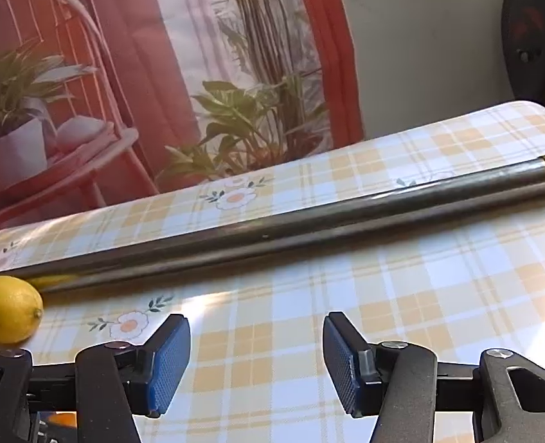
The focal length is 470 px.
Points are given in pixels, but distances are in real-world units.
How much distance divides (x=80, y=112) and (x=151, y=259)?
0.475m

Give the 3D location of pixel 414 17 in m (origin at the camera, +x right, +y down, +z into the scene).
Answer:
(0.407, -0.578, 1.239)

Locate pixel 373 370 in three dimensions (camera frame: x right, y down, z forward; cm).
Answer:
(2.3, 3.3, 10.3)

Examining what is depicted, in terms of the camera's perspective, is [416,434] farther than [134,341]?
No

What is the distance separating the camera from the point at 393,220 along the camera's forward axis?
0.337 m

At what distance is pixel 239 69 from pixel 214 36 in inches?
3.25

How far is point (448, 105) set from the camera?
1.372 metres

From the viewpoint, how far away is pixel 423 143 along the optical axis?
0.449 meters

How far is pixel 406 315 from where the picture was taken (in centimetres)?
28.1

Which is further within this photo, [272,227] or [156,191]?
[156,191]

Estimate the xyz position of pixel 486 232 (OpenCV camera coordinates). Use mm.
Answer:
(152, 8, 319)

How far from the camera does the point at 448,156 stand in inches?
16.35

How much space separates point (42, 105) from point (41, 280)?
42.4 centimetres

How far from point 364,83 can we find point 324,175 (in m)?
1.002

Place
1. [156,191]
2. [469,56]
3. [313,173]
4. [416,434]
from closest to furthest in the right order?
[416,434] → [313,173] → [156,191] → [469,56]

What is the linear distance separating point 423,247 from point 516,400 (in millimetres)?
265

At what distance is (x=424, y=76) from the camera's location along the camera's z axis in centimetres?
132.9

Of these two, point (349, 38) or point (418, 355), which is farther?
point (349, 38)

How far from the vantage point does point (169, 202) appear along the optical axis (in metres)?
0.479

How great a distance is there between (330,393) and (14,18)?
0.681 meters

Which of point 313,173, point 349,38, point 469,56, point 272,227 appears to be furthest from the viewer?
point 469,56

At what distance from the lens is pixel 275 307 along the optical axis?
316 millimetres

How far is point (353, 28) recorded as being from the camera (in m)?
1.266
